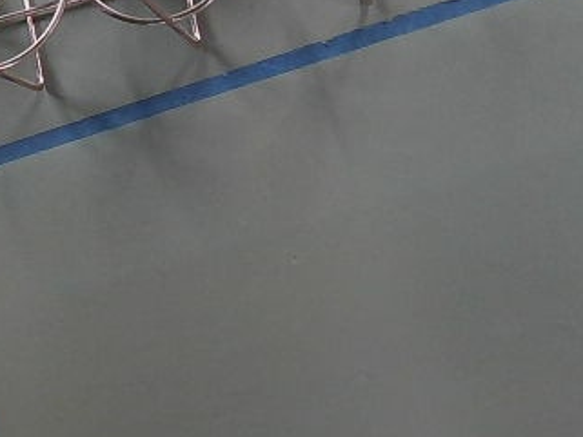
The camera depth at point [273, 153] is 424 mm.
Point [580, 320] is at a depth of 410 mm.
Taking depth into account, point [20, 367] and point [573, 82] are 308 mm apart.
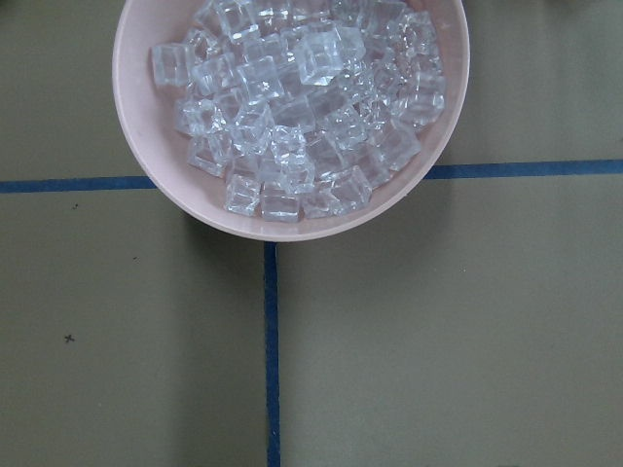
The camera depth at point [52, 338] is 368 mm.
Point [550, 389] is at a depth of 332 mm.
Taking depth into account, point [479, 343] and point [361, 413] are 103 mm apart.
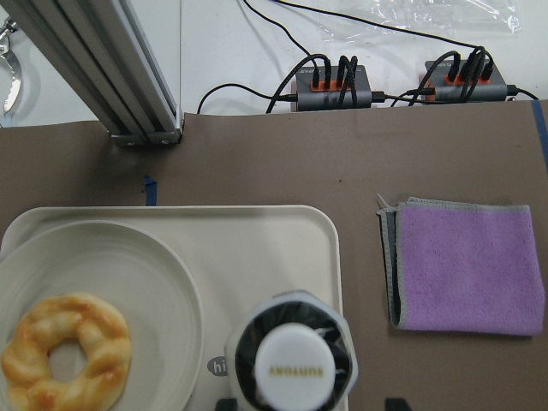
The camera depth at point [503, 328] is 339 mm.
Point [151, 384] is at a depth of 331 mm.
Taking depth into account, point [348, 20] and point [128, 287] are 469 mm apart.
